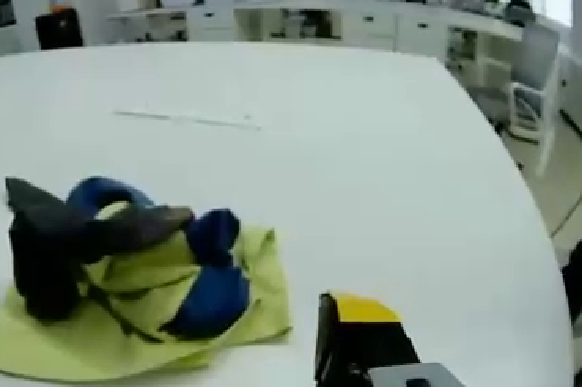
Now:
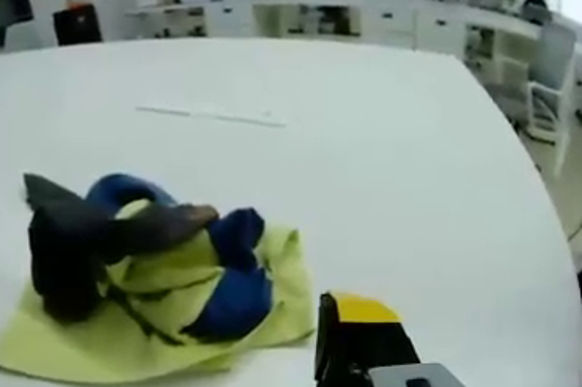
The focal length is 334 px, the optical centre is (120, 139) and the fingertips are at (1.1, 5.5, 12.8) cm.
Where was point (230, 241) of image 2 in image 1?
[206, 241]
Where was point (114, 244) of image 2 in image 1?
[93, 245]
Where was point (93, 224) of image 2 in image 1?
[73, 225]
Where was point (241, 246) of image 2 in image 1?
[217, 245]
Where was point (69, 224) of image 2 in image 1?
[50, 226]
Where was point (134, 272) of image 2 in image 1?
[113, 272]
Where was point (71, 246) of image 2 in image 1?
[51, 247]
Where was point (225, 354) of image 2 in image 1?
[202, 351]
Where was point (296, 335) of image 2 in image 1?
[273, 332]
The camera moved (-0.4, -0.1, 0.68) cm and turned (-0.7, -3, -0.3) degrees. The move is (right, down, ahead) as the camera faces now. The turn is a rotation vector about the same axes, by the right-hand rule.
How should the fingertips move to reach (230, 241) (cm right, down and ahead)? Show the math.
Match in image 1: (206, 241)
Lens distortion: small
With the camera's turn undone = (206, 241) rotated by (0.7, 3, 0.3) degrees = (224, 239)
Shift in x = 224 - 230 = -6 px, too small to triangulate
Depth by eye ≈ 22.2 cm
Right of the camera ≈ 7.8 cm
Down from the camera ≈ 7.3 cm
From the fingertips = (right, down, depth) - fingertips = (7.8, 7.3, 22.2) - (1.1, 5.5, 12.8) = (6.7, 1.8, 9.4) cm
Between the fingers? no
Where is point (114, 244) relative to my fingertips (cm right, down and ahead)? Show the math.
Match in image 1: (93, 245)
Lens distortion: small
With the camera's turn undone = (93, 245) rotated by (0.7, 3, 0.3) degrees = (110, 240)
Shift in x = 110 - 114 = -4 px, too small to triangulate
Depth by eye ≈ 21.1 cm
Right of the camera ≈ -0.4 cm
Down from the camera ≈ 6.8 cm
From the fingertips = (right, down, depth) - fingertips = (-0.4, 6.8, 21.1) - (1.1, 5.5, 12.8) = (-1.5, 1.3, 8.3) cm
Between the fingers? no
